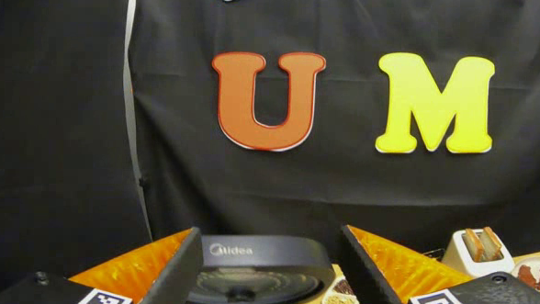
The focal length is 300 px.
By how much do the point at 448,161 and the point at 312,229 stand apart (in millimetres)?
430

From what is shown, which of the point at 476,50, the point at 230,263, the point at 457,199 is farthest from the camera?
the point at 457,199

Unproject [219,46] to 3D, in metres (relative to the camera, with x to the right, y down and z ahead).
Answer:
(-0.149, -0.336, 0.774)

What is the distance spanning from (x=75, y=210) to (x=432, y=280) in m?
0.88

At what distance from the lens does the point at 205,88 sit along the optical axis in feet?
2.65

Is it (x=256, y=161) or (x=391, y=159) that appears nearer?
(x=391, y=159)

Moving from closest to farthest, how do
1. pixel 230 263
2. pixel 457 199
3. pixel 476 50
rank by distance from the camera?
pixel 230 263, pixel 476 50, pixel 457 199

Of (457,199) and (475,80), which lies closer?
(475,80)

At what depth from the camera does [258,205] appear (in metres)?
0.83

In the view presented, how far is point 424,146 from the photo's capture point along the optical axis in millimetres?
706

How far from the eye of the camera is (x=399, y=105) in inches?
27.54

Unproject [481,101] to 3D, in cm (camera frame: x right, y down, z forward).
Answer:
(57.1, -12.9, 63.0)

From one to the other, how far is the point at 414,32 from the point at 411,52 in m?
0.06

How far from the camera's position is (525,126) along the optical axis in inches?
23.27

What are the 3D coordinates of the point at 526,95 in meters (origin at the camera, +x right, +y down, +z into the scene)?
(0.723, -0.139, 0.575)

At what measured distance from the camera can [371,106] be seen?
720 mm

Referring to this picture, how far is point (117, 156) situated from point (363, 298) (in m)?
0.86

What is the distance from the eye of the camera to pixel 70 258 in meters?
0.68

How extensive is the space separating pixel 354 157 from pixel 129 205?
2.355ft

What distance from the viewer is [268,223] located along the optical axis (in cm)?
83.0

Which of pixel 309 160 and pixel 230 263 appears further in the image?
pixel 309 160

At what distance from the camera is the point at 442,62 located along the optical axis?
0.64m

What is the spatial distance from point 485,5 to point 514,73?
231 mm
